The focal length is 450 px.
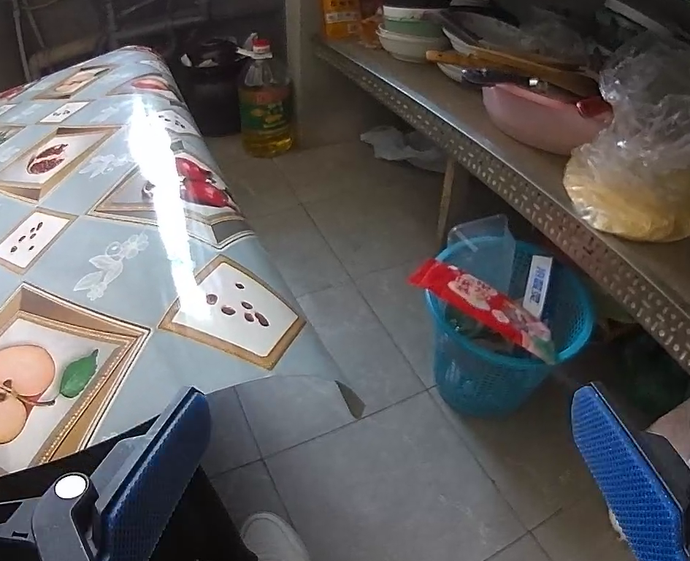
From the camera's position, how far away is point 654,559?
55 mm

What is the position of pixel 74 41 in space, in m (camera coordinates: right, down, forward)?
(-1.053, -0.878, 1.296)

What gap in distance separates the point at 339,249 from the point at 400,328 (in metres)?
0.253

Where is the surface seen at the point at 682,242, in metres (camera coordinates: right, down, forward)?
(0.423, -0.046, 0.450)

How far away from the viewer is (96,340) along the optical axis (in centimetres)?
22.0

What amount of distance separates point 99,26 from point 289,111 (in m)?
0.861

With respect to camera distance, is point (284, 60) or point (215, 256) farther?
point (284, 60)

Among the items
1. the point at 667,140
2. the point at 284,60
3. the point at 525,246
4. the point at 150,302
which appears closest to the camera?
the point at 150,302

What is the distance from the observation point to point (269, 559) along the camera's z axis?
1.568ft

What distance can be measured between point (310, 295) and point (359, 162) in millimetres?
525

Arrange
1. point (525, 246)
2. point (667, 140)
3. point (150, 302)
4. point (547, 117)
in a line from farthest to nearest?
point (525, 246)
point (547, 117)
point (667, 140)
point (150, 302)

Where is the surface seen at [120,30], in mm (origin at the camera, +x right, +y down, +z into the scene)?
(-810, -852, 1251)

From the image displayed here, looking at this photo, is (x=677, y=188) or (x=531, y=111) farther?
(x=531, y=111)

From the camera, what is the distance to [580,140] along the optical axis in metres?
0.550

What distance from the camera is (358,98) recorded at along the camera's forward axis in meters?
1.252

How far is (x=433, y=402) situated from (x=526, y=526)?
0.847 ft

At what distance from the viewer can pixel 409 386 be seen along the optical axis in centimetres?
73.6

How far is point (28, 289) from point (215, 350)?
0.161 m

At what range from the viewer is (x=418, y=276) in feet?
1.829

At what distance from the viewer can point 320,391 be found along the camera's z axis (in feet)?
2.402

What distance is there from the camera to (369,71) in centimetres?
85.2

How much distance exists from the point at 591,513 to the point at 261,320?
24.48 inches

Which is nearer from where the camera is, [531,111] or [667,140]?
[667,140]
